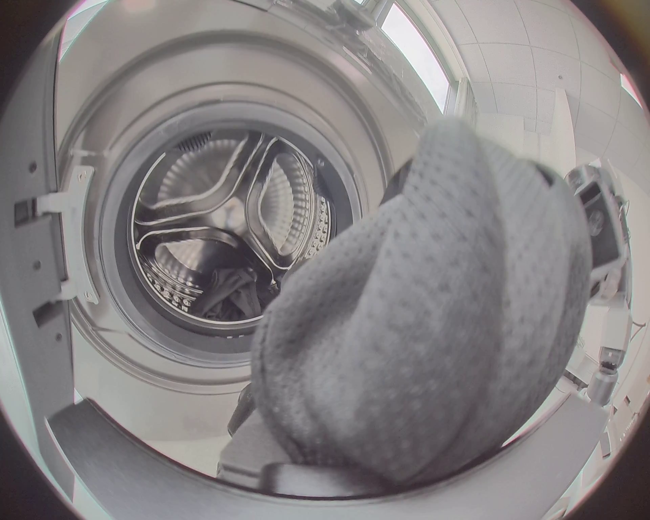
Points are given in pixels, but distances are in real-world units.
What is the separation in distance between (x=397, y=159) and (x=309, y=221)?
35.7cm

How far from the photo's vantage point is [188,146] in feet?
0.456

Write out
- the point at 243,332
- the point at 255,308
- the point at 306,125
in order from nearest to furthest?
the point at 306,125 < the point at 243,332 < the point at 255,308

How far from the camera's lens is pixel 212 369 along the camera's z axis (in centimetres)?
19.7

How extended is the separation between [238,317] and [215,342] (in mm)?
74

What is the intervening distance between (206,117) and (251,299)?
29.7 centimetres

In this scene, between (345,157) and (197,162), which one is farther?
(197,162)

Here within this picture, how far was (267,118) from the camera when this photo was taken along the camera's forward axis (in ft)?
0.423

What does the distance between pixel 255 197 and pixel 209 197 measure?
11.0 centimetres

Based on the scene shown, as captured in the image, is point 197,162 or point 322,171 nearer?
point 322,171

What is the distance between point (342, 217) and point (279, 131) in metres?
0.142

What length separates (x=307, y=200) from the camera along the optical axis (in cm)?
51.0

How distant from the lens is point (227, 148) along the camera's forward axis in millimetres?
336

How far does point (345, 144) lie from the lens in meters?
0.188

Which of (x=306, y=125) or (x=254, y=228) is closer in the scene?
(x=306, y=125)

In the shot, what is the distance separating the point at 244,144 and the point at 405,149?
14.10 inches

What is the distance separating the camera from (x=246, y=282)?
326mm

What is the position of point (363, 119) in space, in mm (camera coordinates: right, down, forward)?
(47, -174, 179)

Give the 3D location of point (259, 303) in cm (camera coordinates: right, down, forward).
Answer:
(-12.9, 8.7, 33.2)

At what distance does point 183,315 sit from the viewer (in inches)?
8.49

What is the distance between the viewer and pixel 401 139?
22.0 cm

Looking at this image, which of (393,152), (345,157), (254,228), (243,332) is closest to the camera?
(345,157)

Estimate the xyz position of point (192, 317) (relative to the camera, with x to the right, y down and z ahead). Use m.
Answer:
(-0.209, 0.091, 0.230)
